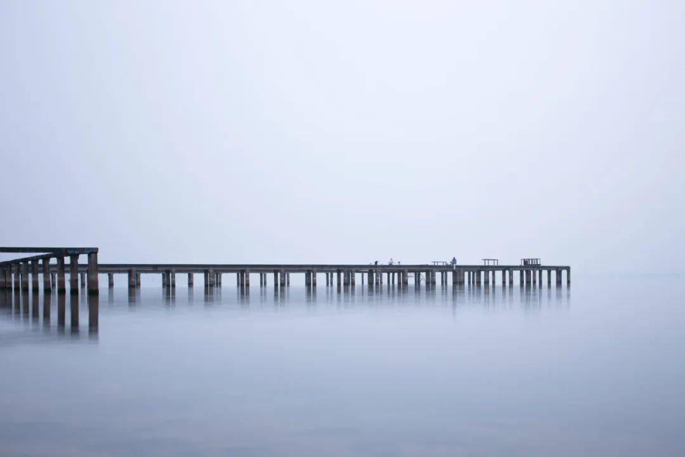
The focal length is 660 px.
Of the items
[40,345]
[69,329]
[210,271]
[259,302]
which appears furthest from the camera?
[210,271]

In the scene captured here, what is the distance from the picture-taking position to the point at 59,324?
26828mm

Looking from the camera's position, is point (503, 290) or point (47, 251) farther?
point (503, 290)

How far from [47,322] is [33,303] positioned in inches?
525

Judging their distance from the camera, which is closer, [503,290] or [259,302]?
[259,302]

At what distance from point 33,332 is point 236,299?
2661 cm

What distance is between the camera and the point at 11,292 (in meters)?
56.6

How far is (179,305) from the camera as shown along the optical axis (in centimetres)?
4206

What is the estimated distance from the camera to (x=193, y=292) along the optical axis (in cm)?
6378

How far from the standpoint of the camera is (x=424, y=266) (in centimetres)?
7656

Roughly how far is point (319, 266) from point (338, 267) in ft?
8.66

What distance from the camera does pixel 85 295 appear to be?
175 ft

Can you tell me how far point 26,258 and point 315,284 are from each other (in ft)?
99.1

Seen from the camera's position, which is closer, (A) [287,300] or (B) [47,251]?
(B) [47,251]

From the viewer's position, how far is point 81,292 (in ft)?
195

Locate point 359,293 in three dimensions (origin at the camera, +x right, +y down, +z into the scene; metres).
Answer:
(1.60, 5.95, 60.59)

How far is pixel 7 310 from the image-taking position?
34.2 meters

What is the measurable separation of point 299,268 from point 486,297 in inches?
893

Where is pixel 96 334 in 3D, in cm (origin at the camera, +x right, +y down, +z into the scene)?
(-875, 377, 2348)

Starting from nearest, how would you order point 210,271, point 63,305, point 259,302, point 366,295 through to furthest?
1. point 63,305
2. point 259,302
3. point 366,295
4. point 210,271

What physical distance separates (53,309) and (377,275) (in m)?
46.5

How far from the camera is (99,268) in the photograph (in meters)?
61.3

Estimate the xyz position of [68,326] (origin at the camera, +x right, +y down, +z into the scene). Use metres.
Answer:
(-10.76, 3.84, 25.94)
